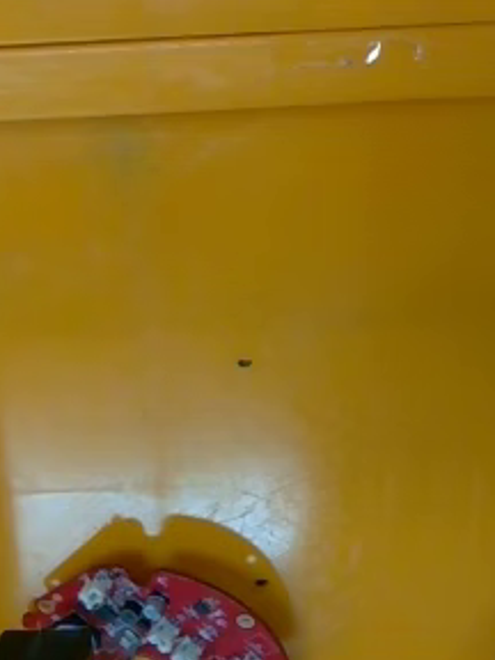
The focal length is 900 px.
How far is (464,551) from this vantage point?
1.017 feet

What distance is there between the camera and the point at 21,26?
0.588 feet

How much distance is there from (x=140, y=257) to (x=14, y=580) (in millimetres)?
131

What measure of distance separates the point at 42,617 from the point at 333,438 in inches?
4.73

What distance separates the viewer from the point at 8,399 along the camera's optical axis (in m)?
0.294

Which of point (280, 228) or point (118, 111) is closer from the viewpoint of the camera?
point (118, 111)

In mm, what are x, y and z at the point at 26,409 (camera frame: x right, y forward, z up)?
(-70, 295, -24)

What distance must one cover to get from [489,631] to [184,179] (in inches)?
7.61

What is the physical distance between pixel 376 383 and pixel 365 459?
0.028 meters

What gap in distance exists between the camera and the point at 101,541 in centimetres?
31.7

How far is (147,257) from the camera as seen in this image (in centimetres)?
27.0

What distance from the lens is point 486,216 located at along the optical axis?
0.257 meters

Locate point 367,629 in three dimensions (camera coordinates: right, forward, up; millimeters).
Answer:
(43, 327, -104)

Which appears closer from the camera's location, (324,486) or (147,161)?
(147,161)

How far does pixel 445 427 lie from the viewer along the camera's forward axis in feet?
0.949

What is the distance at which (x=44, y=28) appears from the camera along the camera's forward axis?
0.587 ft

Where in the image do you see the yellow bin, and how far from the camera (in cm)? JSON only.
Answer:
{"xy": [351, 276], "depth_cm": 26.8}

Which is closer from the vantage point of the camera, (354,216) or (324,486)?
(354,216)
